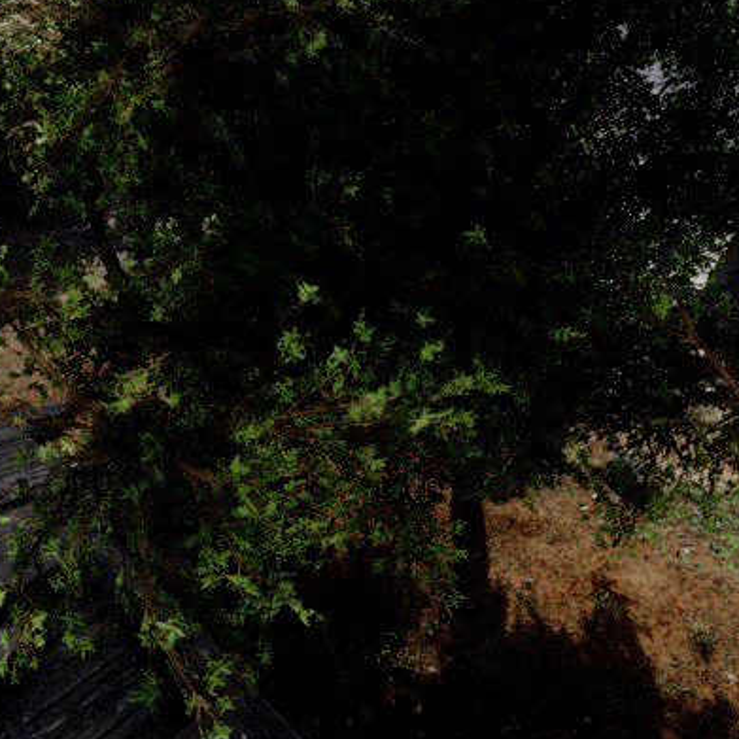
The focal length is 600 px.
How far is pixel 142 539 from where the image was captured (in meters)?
2.43

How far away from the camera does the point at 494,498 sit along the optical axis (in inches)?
420

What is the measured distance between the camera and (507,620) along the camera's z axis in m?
8.28

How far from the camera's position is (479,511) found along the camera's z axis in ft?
33.3

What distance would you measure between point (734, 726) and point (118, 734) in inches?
275

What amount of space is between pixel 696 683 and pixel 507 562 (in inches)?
114

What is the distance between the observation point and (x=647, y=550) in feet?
31.1

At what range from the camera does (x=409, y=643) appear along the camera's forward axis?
26.2 feet

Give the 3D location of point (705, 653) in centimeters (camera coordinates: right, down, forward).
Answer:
(447, 380, 779)

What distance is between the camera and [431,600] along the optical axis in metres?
8.66

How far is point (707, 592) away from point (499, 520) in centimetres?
319

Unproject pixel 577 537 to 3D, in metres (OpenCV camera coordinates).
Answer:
(3.41, 2.80, 9.73)

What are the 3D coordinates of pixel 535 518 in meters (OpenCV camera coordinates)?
(2.84, 2.59, 10.14)

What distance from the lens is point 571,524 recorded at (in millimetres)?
10009

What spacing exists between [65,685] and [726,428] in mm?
4370

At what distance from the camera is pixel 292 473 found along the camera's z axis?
7.88 feet
